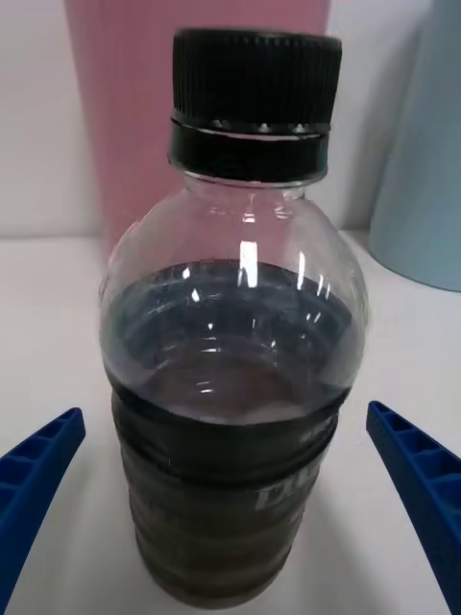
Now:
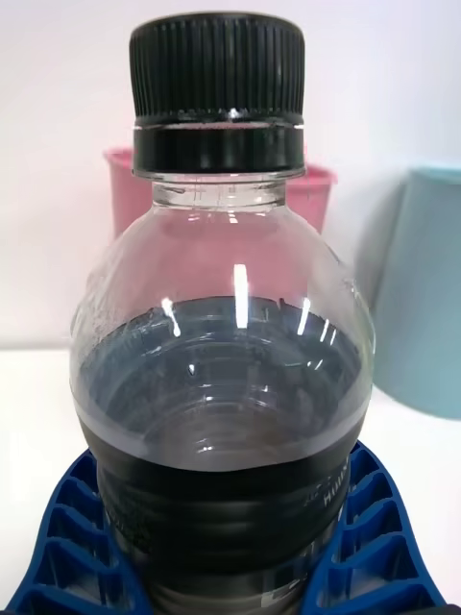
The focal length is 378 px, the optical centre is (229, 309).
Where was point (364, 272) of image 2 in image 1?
[373, 139]
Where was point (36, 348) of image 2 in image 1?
[13, 238]
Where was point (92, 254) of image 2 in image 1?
[61, 119]
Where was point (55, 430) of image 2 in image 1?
[34, 307]
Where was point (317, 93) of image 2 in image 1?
out of view
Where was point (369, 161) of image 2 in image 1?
out of view
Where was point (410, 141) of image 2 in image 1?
out of view
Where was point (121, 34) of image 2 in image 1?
out of view
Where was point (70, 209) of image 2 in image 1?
[27, 58]
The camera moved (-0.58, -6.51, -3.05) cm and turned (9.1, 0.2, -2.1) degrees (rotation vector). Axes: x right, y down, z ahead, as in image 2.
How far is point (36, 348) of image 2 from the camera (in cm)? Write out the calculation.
Same point in image 1: (13, 238)
Lens distortion: small
With the camera's turn undone = (13, 238) rotated by (-9.1, -0.2, 2.1) degrees = (17, 291)
Disparity in y = 291 - 348 = -57 px
Pixels from centre = 291 - 309 = -18 px
Depth = (focal length × move down - pixels from centre × move ahead) / disparity = (378 × (-6.51) - (-18) × (-3.05)) / (-57) = (-2460.78 - 54.9) / (-57) = -2515.68 / (-57) = 44.1 cm
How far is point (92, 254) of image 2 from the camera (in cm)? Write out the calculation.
Same point in image 1: (61, 119)
Lens distortion: small
With the camera's turn undone = (61, 119) rotated by (-9.1, -0.2, 2.1) degrees = (76, 183)
Disparity in y = 183 - 254 = -71 px
Pixels from centre = 183 - 309 = -126 px
Depth = (focal length × move down - pixels from centre × move ahead) / disparity = (378 × (-6.51) - (-126) × (-3.05)) / (-71) = (-2460.78 - 384.3) / (-71) = -2845.08 / (-71) = 40.1 cm
